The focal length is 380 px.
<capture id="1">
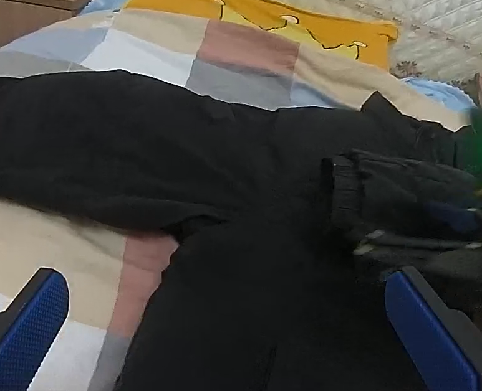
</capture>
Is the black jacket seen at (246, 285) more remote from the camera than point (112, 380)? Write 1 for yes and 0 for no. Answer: 1
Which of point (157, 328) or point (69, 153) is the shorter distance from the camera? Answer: Point (157, 328).
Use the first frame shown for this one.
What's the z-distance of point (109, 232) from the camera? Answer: 12.6 inches.
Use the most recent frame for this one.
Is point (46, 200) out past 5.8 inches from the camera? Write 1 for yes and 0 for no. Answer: 1
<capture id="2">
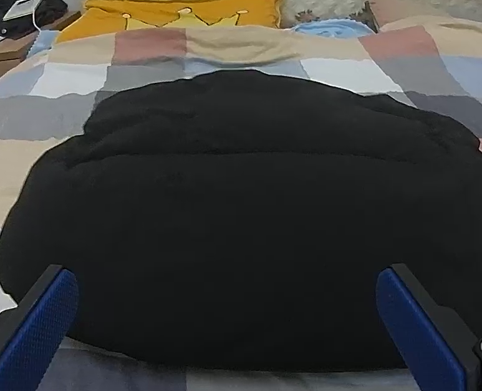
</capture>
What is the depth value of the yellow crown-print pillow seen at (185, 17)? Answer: 35.6 inches.
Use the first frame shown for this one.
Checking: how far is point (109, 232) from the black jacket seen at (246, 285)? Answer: 5.1 inches.
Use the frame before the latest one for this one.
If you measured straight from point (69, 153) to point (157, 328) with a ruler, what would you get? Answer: 7.6 inches.
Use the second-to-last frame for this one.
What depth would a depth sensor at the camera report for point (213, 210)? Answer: 12.7 inches.
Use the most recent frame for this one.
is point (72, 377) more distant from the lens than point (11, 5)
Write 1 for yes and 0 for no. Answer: 0
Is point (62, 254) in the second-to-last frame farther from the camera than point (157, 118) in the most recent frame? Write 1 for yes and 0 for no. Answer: 0
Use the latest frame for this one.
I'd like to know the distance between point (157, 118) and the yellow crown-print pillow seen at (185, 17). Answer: 26.6 inches.
